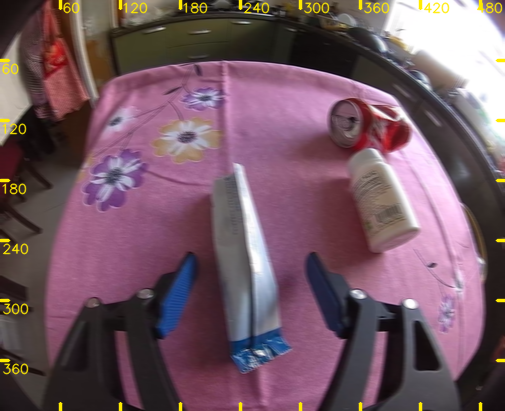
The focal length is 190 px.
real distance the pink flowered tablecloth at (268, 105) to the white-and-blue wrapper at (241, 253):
0.200 metres
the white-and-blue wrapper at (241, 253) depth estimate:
0.105 metres
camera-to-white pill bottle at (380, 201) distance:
0.119 metres
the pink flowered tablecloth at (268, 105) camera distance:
0.226 metres
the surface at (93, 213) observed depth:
0.125 metres
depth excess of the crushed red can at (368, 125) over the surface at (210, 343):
0.058 metres
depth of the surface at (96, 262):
0.107 metres
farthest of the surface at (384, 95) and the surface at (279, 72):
The surface at (384, 95)
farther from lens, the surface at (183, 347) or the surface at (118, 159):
The surface at (118, 159)
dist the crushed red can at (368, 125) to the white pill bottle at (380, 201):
0.085 metres
